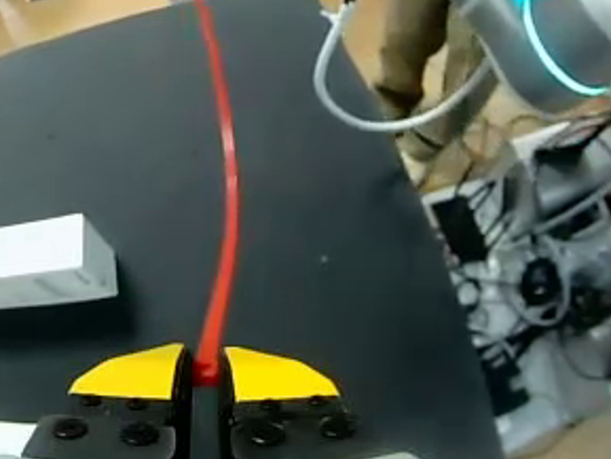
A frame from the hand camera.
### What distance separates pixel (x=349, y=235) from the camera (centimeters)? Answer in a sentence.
In camera coordinates, pixel (x=349, y=235) has a depth of 55.3 centimeters.

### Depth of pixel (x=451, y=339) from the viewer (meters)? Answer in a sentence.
The range from the camera to pixel (x=451, y=339) is 0.503 meters.

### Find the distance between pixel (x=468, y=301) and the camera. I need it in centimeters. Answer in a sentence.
The estimated depth of pixel (x=468, y=301) from the camera is 117.6 centimeters.

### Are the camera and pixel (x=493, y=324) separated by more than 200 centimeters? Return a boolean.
false

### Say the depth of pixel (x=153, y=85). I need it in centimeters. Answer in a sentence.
Pixel (x=153, y=85) sits 64.6 centimeters from the camera.

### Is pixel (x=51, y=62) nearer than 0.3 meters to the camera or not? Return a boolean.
false

